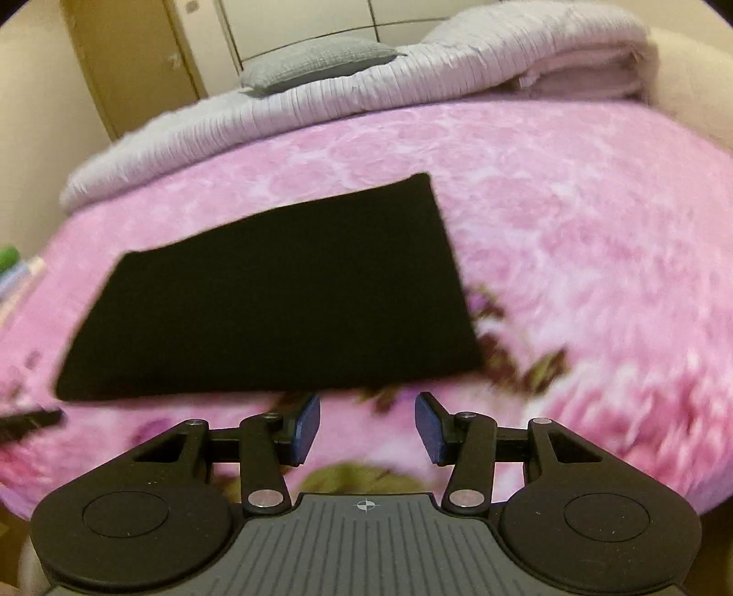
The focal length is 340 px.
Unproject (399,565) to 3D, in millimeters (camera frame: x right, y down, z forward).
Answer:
(5, 37, 42)

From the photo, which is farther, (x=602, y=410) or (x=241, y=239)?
(x=241, y=239)

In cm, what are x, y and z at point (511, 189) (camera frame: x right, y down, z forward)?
(17.8, -15.6, 36.9)

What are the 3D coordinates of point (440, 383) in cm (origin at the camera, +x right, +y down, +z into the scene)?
(4.7, 4.1, 20.8)

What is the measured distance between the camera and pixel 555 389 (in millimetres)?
184

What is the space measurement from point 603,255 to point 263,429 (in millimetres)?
310

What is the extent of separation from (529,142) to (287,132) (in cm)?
56.0

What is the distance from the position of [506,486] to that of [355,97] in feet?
2.641

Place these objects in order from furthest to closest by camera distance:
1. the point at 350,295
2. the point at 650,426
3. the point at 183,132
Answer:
the point at 183,132 > the point at 350,295 > the point at 650,426

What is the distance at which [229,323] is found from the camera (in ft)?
0.875

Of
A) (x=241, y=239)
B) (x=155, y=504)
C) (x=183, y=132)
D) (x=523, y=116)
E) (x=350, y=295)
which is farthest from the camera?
(x=183, y=132)

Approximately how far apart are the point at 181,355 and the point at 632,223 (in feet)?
1.522

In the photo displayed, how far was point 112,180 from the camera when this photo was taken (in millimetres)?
783

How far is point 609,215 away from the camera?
0.967ft

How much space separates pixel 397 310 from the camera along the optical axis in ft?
0.778

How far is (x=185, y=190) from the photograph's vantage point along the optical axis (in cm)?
64.6

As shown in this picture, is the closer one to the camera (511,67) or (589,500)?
(589,500)

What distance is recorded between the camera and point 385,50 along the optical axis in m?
0.744

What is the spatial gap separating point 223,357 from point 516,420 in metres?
0.208

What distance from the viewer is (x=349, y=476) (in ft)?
0.595

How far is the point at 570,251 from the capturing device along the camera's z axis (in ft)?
0.877

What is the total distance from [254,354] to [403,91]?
0.719 metres

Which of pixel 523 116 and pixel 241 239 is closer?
pixel 241 239
